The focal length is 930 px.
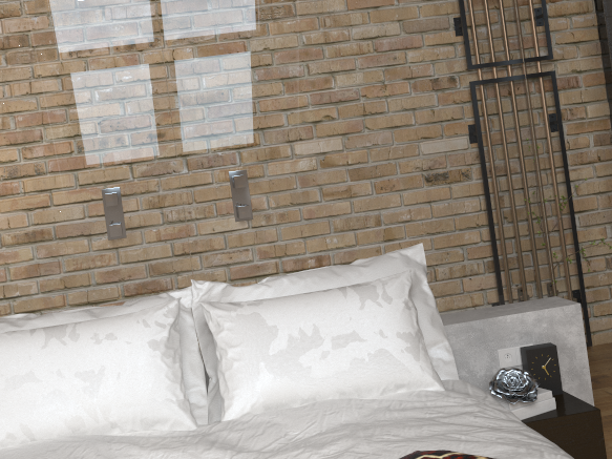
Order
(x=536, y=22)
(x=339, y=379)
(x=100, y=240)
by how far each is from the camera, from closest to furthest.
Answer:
(x=339, y=379), (x=100, y=240), (x=536, y=22)

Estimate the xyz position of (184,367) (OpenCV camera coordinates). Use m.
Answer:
(-0.41, 0.46, 3.15)

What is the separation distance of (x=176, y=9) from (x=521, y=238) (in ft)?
5.30

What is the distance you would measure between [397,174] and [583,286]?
65.9 inches

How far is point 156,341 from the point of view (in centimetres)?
296

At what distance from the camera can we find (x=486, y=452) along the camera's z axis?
235 centimetres

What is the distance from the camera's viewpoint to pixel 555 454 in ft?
7.68

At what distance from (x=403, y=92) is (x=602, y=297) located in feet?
6.45

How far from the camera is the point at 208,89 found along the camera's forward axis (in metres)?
3.48

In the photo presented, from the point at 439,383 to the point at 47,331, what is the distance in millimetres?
1257

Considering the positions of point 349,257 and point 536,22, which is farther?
point 536,22

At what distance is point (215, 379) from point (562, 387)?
1.28 metres

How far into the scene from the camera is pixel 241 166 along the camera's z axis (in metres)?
3.52

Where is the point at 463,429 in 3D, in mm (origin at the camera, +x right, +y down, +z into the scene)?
(419, 530, 2560)

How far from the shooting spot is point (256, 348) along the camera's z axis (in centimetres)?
298

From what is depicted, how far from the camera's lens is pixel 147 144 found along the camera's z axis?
3.46 meters

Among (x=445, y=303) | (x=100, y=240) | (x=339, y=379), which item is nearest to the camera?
(x=339, y=379)

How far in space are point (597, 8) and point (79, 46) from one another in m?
2.80

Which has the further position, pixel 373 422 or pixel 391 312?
pixel 391 312

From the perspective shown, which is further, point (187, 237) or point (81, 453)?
point (187, 237)

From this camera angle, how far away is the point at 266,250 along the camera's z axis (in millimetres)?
3560

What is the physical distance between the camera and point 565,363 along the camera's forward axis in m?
3.58

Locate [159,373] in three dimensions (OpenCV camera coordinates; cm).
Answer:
(-46, 45, 291)
